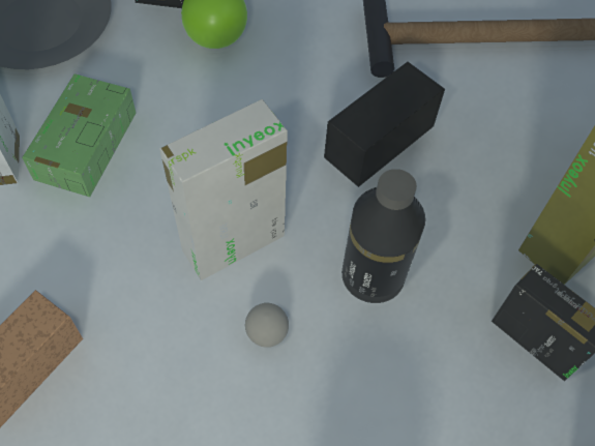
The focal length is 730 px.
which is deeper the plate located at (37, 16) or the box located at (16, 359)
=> The plate.
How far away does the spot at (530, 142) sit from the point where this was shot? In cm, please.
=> 79.9 cm.
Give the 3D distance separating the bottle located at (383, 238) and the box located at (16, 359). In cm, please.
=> 32.2 cm.
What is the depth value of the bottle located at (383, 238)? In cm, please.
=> 59.9 cm.
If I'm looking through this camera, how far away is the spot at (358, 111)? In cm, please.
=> 73.3 cm.
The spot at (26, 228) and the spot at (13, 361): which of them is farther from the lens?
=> The spot at (26, 228).
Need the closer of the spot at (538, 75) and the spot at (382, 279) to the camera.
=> The spot at (382, 279).
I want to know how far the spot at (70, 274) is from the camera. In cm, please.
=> 70.2 cm.
